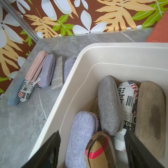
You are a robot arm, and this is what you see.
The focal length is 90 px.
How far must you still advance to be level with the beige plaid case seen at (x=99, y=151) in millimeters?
35 mm forward.
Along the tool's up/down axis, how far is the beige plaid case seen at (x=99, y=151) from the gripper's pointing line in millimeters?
A correction of 83 mm down.
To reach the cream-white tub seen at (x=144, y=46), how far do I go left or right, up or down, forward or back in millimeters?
103 mm right, 67 mm up and 127 mm forward to reach the cream-white tub seen at (x=144, y=46).
